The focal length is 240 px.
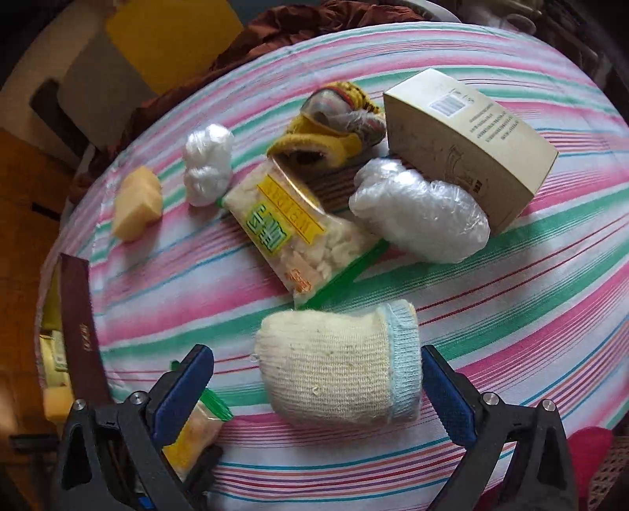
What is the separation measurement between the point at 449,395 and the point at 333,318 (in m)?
0.06

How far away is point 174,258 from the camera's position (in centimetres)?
18.0

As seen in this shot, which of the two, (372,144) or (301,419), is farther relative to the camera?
(372,144)

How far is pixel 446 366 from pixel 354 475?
0.09 m

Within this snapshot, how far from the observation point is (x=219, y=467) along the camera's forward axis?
12.7 cm

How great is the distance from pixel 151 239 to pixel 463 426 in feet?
0.86

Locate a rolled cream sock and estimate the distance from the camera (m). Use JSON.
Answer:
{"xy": [338, 377], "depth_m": 0.087}

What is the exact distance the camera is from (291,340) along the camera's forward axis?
9.8cm

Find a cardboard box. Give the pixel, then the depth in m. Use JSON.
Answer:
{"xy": [468, 145], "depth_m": 0.084}

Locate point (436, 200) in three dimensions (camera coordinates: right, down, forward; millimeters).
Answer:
(55, -33, 94)

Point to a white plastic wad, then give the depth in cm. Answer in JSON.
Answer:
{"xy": [208, 165], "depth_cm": 16.0}

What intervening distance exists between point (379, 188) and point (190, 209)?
0.16m

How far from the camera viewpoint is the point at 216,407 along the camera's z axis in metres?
0.12

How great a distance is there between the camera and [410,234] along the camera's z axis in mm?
104

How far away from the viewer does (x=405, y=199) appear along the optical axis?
10.0cm

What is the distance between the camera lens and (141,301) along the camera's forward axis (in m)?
0.18

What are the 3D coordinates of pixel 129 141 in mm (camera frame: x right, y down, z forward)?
(-332, -242, 291)

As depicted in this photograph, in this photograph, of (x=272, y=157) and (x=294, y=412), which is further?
(x=272, y=157)

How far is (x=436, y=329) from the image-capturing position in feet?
0.38

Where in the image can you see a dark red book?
[80,334]

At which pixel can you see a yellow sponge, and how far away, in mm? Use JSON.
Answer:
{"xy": [137, 204], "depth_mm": 167}

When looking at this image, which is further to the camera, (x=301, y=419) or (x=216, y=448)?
(x=216, y=448)
